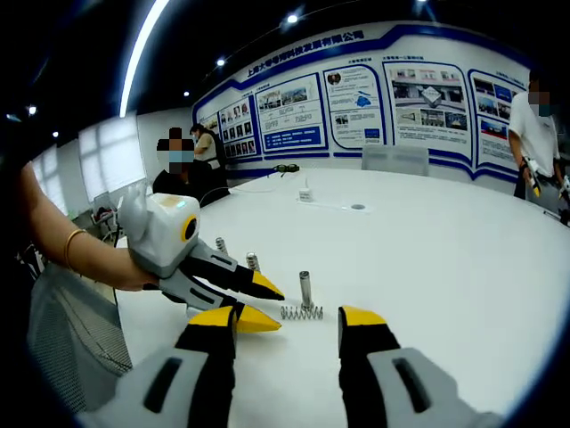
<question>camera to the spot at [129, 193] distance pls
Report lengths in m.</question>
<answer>0.116 m</answer>
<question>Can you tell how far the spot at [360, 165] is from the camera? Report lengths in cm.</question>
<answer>212.4 cm</answer>
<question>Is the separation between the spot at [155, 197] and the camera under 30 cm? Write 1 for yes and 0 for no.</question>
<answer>1</answer>
